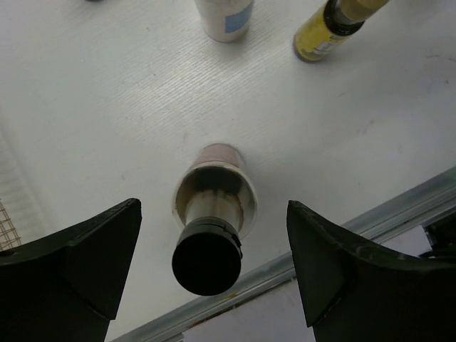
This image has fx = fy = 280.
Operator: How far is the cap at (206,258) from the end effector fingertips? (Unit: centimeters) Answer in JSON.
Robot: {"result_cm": 3.1}
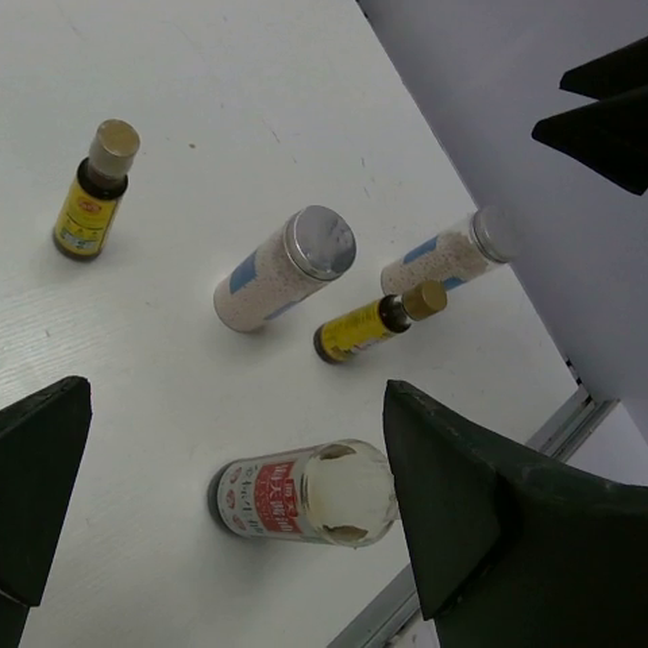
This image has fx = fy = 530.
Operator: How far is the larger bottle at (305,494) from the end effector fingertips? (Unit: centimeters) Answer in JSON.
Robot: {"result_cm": 20.3}
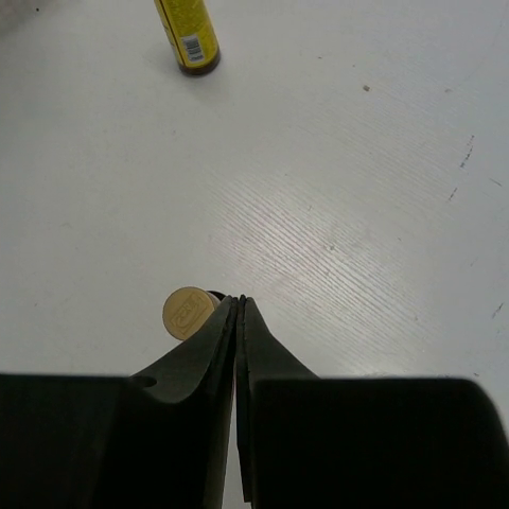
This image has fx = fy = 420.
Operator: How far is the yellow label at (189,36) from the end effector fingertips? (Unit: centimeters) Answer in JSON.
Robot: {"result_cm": 30.5}
